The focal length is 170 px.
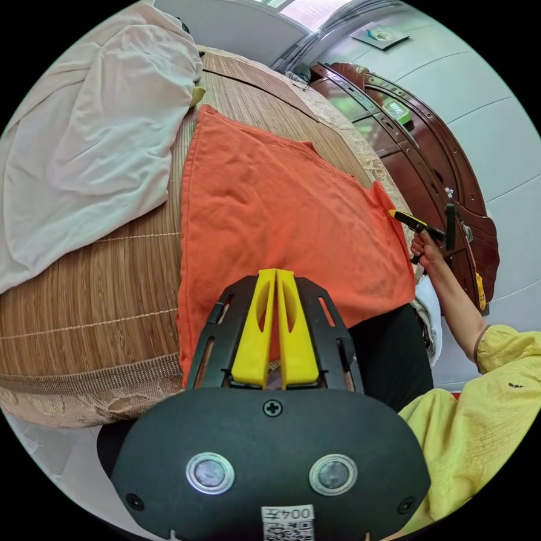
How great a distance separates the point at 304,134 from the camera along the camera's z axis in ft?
1.36

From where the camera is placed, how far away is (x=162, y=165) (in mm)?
133

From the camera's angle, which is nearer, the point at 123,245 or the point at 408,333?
the point at 123,245

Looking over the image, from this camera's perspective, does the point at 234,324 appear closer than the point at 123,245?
Yes

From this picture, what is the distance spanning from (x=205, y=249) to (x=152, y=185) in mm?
81

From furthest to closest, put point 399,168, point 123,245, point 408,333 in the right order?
point 399,168
point 408,333
point 123,245

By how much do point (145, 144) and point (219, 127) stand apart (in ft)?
0.42

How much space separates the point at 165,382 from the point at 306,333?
0.377ft

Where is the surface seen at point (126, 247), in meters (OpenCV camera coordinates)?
(-0.120, -0.020, 0.112)

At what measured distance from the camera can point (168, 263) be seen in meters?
0.13

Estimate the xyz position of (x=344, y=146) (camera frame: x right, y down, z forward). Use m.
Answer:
(0.349, -0.592, 0.646)

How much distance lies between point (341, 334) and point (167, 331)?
0.12 metres

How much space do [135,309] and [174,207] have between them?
10.2 centimetres

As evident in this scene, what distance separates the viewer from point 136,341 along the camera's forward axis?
95 mm

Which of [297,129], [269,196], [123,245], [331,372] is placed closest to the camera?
[331,372]

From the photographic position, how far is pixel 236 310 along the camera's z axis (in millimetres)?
88

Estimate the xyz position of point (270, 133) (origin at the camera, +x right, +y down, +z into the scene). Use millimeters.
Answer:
(-1, -268, 274)

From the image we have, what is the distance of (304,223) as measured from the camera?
225 mm

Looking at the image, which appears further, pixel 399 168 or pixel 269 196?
pixel 399 168

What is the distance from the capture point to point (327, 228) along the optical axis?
0.820ft

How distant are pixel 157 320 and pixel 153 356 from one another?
2.7 cm

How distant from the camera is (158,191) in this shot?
0.13 meters

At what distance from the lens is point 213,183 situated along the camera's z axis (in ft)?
0.56
